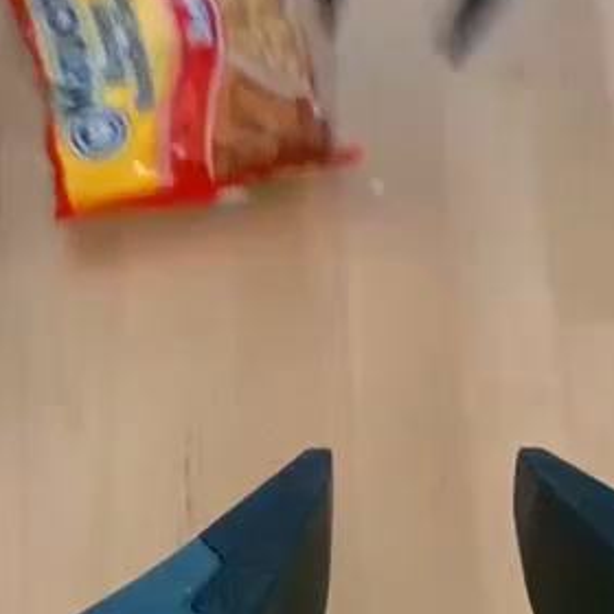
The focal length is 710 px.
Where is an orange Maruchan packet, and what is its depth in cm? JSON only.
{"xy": [161, 29], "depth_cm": 27.4}
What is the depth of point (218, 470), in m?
0.278
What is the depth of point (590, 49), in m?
0.369
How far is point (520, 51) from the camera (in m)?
0.359
